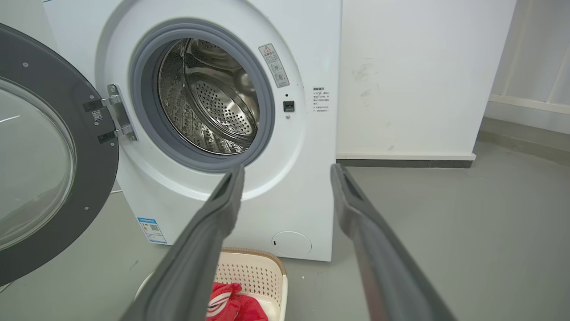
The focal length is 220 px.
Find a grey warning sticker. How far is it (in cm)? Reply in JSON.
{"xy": [268, 51], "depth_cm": 41.7}
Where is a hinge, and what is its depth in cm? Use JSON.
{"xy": [111, 103], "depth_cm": 51.3}
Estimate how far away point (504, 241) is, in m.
0.670
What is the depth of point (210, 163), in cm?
57.1
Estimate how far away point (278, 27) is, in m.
0.379
